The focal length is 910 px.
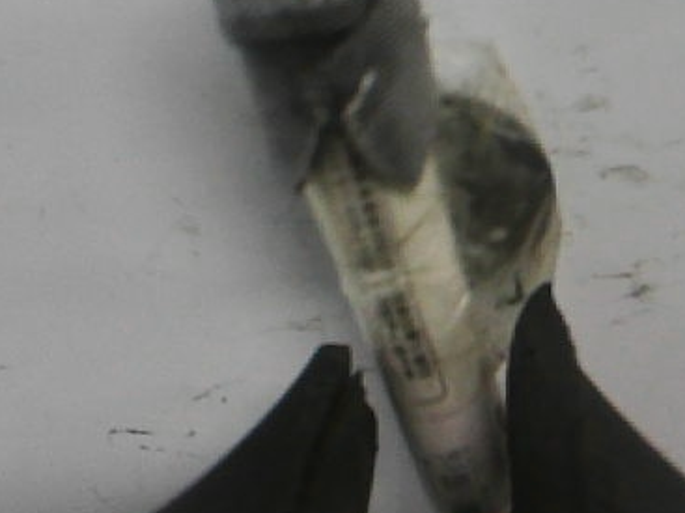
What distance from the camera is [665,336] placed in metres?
0.141

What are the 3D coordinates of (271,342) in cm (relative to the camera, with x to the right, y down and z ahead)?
(-1.2, 1.4, 15.4)

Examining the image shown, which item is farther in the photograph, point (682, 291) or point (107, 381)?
point (107, 381)

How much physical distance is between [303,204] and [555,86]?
0.043m

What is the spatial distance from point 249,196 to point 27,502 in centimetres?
7.5

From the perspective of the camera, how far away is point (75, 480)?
0.570ft

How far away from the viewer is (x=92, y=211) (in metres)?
0.154

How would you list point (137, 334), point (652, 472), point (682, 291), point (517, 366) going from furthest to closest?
1. point (137, 334)
2. point (682, 291)
3. point (517, 366)
4. point (652, 472)

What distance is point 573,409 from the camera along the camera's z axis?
0.318 feet

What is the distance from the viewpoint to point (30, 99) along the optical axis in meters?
0.149

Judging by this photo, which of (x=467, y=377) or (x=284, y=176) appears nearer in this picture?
(x=467, y=377)

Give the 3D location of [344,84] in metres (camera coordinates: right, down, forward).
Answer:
(0.000, -0.018, 0.095)

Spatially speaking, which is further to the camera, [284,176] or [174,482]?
[174,482]

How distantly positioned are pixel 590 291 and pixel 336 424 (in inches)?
2.32

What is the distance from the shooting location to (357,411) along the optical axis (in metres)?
0.110

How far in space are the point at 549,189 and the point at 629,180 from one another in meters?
0.015

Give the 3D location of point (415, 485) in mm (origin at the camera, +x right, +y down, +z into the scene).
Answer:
(13, 39, 160)

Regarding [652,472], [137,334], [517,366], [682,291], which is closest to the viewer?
[652,472]

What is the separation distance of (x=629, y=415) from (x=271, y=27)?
0.301 feet

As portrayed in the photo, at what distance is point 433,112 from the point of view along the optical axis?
0.114 m

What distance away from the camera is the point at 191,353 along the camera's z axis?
15.9 centimetres

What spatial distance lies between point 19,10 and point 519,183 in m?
0.081

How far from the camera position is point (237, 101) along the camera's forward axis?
0.461 feet
